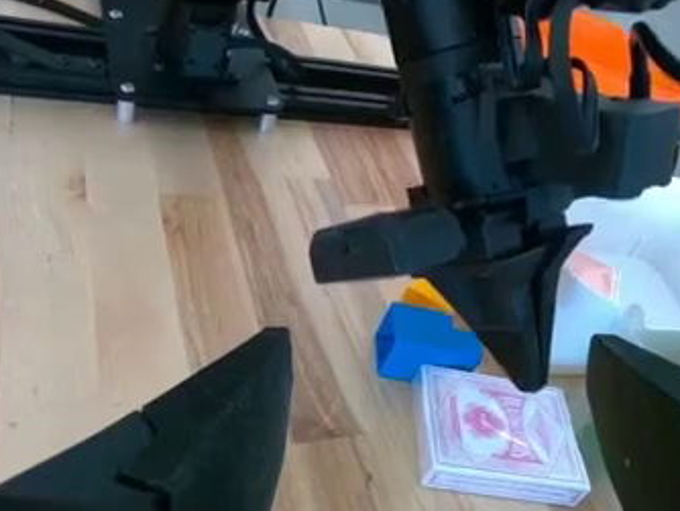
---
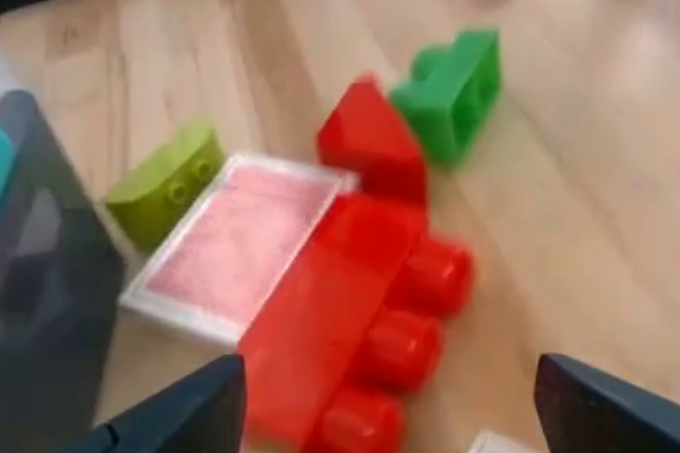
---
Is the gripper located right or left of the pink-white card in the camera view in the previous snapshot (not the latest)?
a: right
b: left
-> b: left
